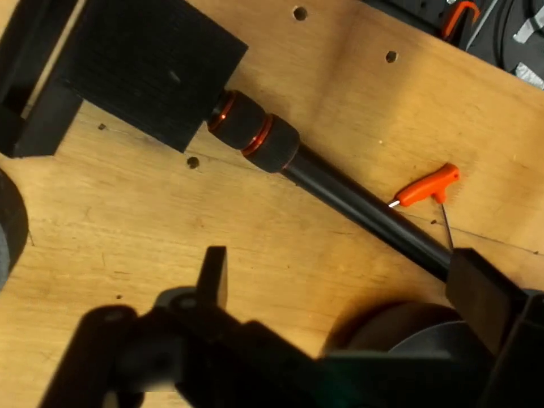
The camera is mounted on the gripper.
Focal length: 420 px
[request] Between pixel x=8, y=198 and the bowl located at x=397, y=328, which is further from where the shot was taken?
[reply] bowl located at x=397, y=328
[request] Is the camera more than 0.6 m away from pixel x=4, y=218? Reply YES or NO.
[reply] NO
